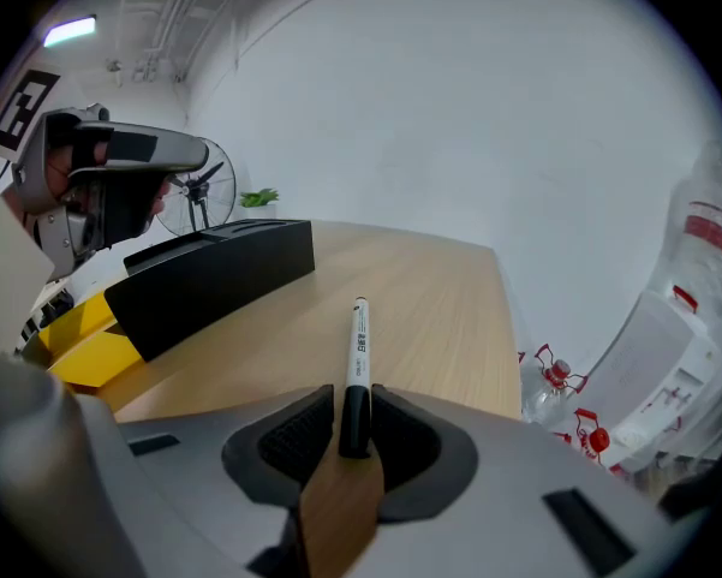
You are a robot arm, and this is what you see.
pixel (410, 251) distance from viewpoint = 401 millimetres.
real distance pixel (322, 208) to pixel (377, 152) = 361 millimetres.
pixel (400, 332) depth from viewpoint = 167 millimetres.
